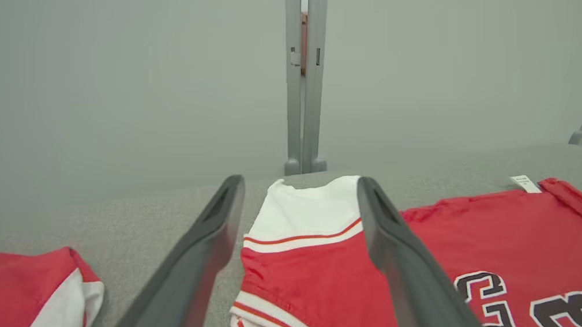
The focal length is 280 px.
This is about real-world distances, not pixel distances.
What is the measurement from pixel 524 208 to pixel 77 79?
0.740 m

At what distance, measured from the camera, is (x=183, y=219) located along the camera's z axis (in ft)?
1.018

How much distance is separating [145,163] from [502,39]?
90.9 cm

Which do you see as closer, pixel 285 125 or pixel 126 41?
pixel 126 41

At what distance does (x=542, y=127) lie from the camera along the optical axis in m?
0.860

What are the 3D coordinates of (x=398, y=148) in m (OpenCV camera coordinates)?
(0.295, -0.041, 0.771)

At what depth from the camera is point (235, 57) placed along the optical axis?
1.901ft

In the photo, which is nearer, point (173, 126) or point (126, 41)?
point (126, 41)

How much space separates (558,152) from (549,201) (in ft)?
0.781

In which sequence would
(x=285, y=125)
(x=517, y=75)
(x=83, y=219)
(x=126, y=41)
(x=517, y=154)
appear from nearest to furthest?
1. (x=83, y=219)
2. (x=517, y=154)
3. (x=126, y=41)
4. (x=285, y=125)
5. (x=517, y=75)

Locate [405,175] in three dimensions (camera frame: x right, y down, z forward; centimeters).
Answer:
(16.2, 1.7, 39.8)

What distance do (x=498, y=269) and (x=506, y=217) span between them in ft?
0.295

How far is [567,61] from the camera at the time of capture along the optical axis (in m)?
0.766

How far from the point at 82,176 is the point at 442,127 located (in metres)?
0.901

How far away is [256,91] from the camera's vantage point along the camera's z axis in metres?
0.621

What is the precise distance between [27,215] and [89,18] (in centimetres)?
35.8

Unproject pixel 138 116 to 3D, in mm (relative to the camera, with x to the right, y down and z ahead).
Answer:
(-319, -98, 587)

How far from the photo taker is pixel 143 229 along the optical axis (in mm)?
296

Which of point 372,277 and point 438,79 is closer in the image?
point 372,277

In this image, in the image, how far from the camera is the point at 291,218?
0.970ft

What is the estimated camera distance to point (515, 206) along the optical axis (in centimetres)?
31.9

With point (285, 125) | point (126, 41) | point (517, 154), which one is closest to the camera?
point (517, 154)

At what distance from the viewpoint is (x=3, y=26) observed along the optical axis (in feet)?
1.518
